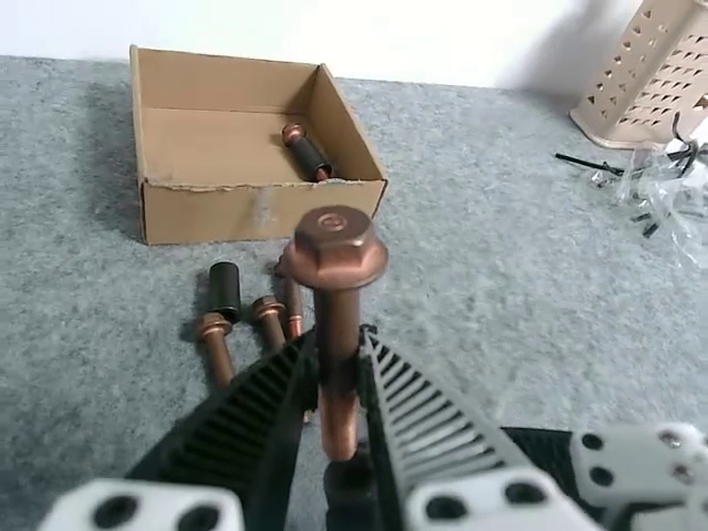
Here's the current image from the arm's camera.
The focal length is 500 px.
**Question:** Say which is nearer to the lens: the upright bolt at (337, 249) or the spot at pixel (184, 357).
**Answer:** That's the upright bolt at (337, 249).

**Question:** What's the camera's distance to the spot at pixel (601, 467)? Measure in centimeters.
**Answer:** It's about 12.7 cm away.

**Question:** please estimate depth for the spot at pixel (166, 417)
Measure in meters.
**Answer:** About 0.240 m from the camera.

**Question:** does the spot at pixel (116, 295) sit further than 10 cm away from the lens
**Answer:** yes

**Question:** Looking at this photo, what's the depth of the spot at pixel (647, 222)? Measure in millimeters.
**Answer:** Maybe 480 mm.

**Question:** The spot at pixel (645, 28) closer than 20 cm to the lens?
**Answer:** no

